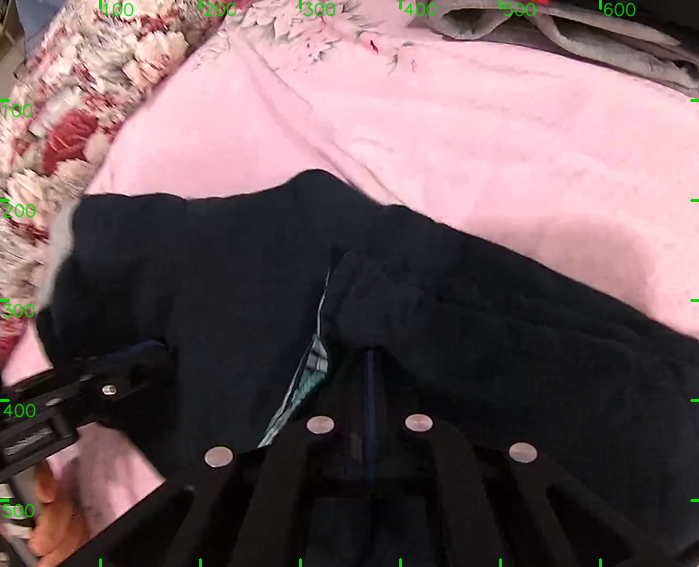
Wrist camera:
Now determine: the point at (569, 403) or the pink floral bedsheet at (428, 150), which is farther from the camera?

the pink floral bedsheet at (428, 150)

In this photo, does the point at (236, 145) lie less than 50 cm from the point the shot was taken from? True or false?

true

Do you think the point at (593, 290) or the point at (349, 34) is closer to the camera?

the point at (593, 290)

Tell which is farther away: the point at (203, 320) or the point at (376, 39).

the point at (376, 39)

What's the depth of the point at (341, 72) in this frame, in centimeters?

22.7 cm

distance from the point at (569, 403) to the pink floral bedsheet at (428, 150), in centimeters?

15.6 cm

